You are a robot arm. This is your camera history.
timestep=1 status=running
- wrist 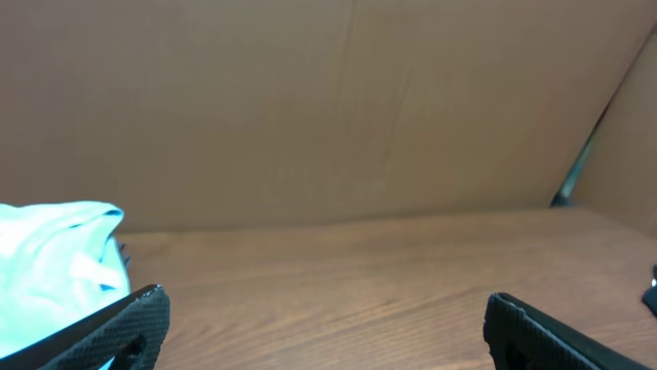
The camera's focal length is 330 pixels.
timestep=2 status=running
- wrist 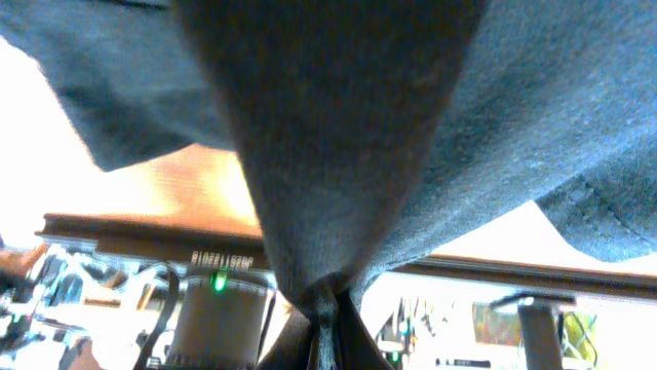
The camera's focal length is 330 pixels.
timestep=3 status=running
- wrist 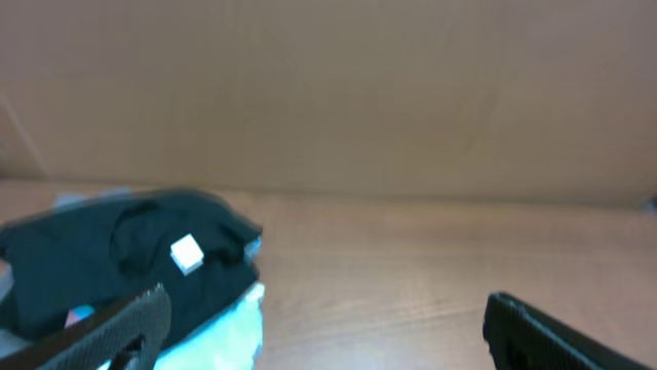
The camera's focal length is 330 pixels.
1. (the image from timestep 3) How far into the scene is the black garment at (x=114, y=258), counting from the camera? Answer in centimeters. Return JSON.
{"estimate_cm": 35.3}
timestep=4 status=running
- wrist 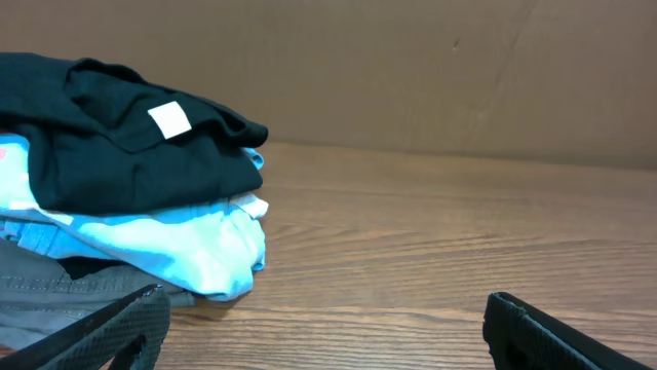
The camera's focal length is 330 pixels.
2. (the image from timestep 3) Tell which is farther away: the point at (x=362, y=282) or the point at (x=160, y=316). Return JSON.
{"estimate": "point at (x=362, y=282)"}
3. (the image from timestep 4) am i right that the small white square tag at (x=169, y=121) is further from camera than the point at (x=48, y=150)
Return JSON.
{"estimate": true}
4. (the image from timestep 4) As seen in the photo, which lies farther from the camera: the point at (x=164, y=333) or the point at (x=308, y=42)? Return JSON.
{"estimate": "point at (x=308, y=42)"}
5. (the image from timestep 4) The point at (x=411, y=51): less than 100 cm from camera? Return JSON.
{"estimate": true}
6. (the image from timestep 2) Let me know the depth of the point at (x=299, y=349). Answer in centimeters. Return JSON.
{"estimate_cm": 6.1}
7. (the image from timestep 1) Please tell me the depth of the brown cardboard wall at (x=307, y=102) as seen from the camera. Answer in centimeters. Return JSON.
{"estimate_cm": 58.6}
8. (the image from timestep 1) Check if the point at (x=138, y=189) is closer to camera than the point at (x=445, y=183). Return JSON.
{"estimate": true}
